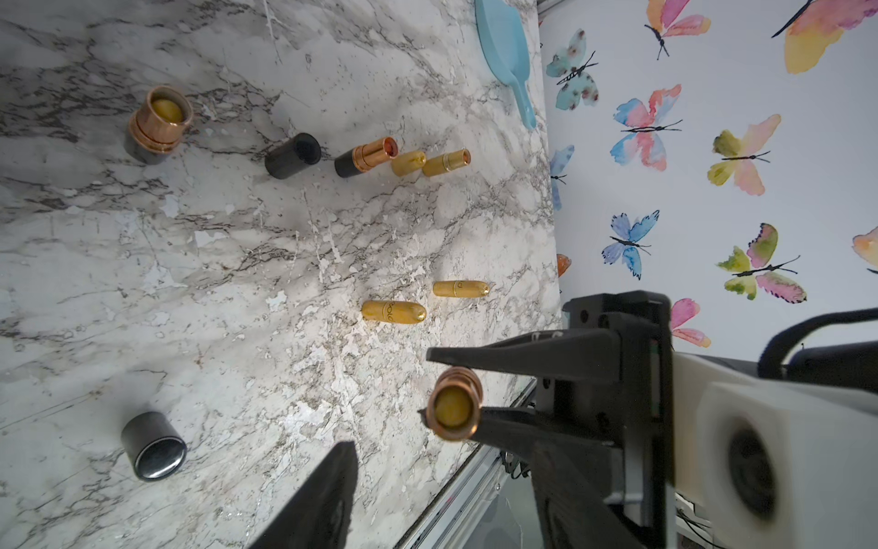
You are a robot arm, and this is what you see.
Which way and how far, horizontally and vertically, to line the fingers up with the gold lipstick seen at (x=452, y=161)? No need to be exact.
1 centimeter to the right, 4 centimeters up.
Check: the gold tube seen at (x=385, y=311) lies to the left of the end effector? Answer yes or no.
Yes.
fingertips to the gold tube seen at (x=385, y=311), forward component along the approach axis only? No need to be exact.
17 centimeters.
Along the gripper's forward direction, how far do the fingertips have left to the gold lipstick seen at (x=452, y=161)? No need to be exact.
29 centimeters.
